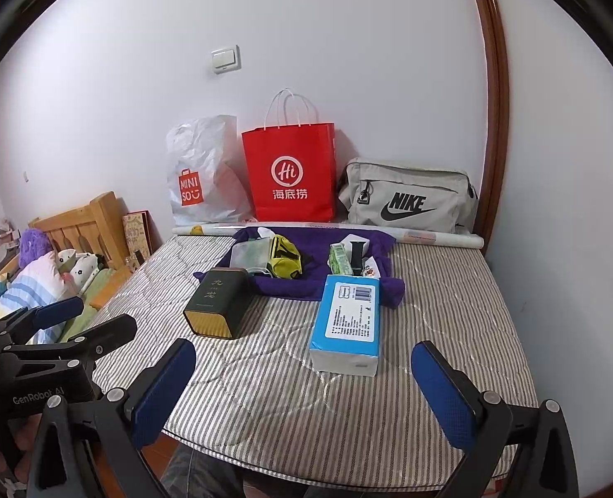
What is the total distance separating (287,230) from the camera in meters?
0.640

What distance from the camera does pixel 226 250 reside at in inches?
25.41

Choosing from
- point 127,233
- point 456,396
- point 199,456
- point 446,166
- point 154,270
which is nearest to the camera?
point 456,396

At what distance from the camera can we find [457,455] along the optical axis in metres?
0.195

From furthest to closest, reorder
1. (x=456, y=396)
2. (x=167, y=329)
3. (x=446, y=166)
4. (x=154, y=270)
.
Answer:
1. (x=446, y=166)
2. (x=154, y=270)
3. (x=167, y=329)
4. (x=456, y=396)

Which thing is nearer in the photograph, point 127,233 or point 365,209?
point 365,209

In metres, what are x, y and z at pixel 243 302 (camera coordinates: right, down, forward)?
(-0.112, 0.094, 0.435)

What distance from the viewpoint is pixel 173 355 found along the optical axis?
0.089 meters

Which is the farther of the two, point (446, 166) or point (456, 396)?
point (446, 166)

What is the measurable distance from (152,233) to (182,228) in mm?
415

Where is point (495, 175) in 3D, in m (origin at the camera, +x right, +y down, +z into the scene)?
(0.577, -0.239, 0.602)

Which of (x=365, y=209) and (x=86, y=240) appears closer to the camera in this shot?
(x=365, y=209)

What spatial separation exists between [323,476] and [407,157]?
77.5cm

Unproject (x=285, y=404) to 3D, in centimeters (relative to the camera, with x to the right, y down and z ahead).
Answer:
(-2.8, 20.6, 29.4)

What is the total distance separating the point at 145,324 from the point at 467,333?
2.005ft

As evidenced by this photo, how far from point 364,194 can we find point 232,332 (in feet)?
1.518

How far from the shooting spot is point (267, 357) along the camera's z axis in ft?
1.183

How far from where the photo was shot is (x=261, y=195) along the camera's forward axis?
27.88 inches

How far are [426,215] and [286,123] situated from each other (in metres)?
0.475

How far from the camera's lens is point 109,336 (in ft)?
0.368

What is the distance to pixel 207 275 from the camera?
17.78 inches

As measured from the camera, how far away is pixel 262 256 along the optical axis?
0.527 meters

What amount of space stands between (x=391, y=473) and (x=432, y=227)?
555mm
